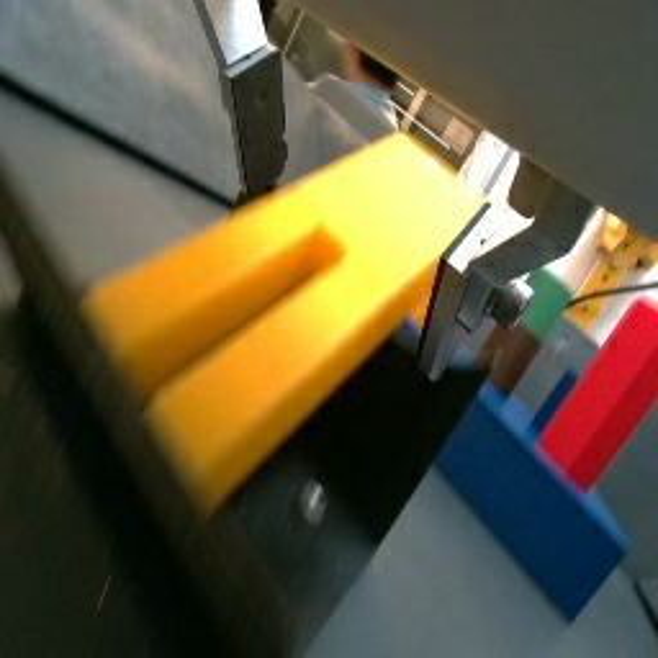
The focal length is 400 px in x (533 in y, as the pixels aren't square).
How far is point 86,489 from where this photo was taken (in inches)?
3.91

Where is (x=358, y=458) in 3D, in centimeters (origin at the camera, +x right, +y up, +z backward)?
(1.4, -3.7, -15.4)

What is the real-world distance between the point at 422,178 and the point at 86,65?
259 millimetres

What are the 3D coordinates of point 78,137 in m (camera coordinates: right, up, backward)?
(-0.166, 0.098, -0.272)

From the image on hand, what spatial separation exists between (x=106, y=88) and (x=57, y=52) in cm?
3.5

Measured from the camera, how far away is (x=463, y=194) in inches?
6.79

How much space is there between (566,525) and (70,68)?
0.398m

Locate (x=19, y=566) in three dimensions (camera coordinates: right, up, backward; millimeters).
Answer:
(-60, -35, -79)

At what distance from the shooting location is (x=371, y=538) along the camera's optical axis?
15.1 centimetres

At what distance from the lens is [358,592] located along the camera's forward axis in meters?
0.139

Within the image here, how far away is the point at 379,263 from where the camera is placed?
0.453 feet

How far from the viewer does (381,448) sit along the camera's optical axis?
0.150m

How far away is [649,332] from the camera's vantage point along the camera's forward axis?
0.834 feet

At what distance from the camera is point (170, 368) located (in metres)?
0.117

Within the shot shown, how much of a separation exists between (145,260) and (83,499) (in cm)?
13.0

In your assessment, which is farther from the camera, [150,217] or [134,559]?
[150,217]

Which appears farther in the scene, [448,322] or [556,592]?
[556,592]

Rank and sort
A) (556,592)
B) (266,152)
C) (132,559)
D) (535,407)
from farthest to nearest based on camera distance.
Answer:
(535,407), (556,592), (266,152), (132,559)

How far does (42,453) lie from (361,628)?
99 mm

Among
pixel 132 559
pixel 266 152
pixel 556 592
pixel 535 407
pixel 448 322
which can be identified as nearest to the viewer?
pixel 132 559

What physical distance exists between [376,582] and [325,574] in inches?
1.43

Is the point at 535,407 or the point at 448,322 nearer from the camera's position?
the point at 448,322

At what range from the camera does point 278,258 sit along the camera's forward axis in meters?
0.135
